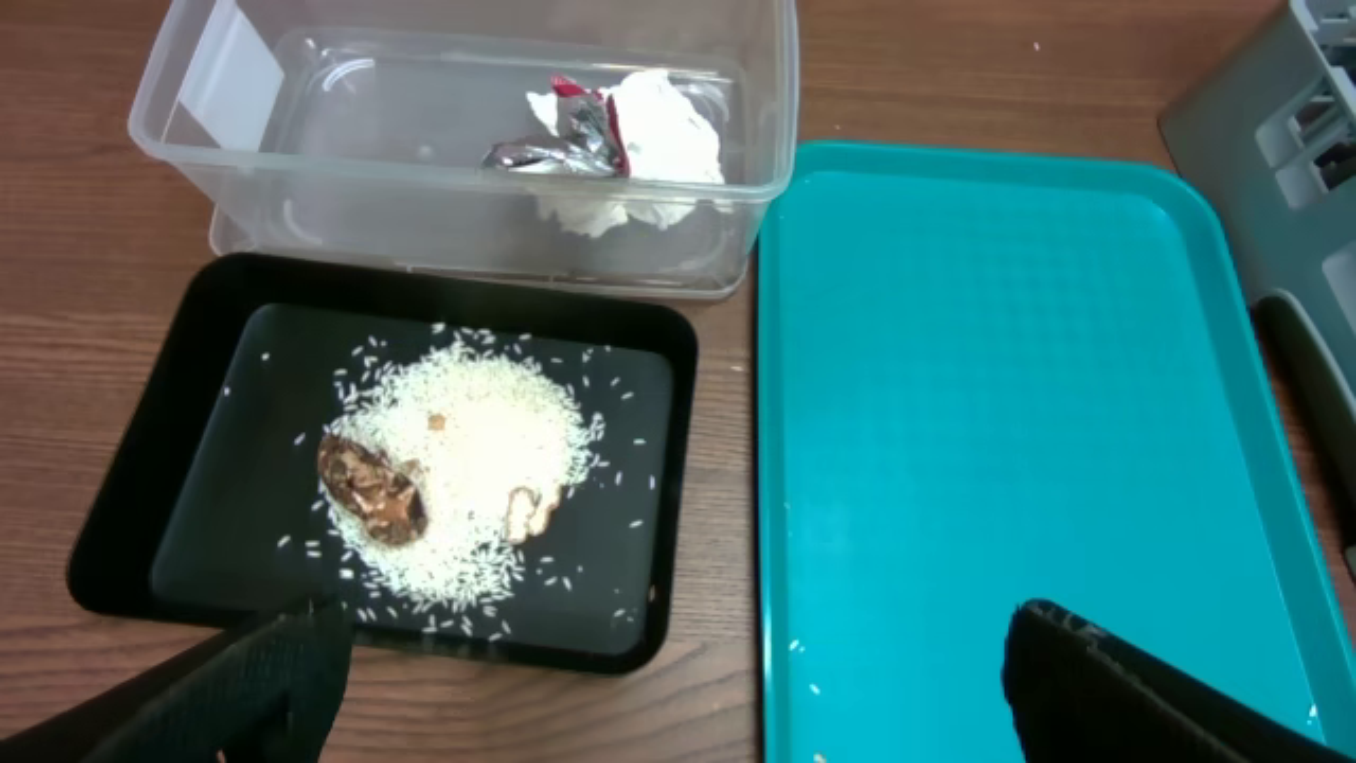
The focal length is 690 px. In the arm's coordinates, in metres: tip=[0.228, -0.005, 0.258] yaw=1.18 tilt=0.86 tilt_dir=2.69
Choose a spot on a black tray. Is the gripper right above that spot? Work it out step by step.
Black tray: at (202, 499)
Going straight down, the gripper lands at: (637, 658)
Error right in the image ~ -0.227 m
Error up in the image ~ 0.073 m
Image right, in the arm's axes = (cos(yaw), sin(yaw)) = (cos(1.18), sin(1.18)) = (0.381, 0.925)
Image up, in the arm's axes = (-sin(yaw), cos(yaw)) = (-0.925, 0.381)
Move = error right * image right + error up * image up = -0.227 * (0.381, 0.925) + 0.073 * (-0.925, 0.381) = (-0.154, -0.182) m
Goal = tip + move = (0.228, -0.005) + (-0.154, -0.182) = (0.074, -0.187) m
Distance to move = sqrt((-0.154)**2 + (-0.182)**2) = 0.238 m
Lined up (within 0.02 m)? 0.238 >= 0.02, so no
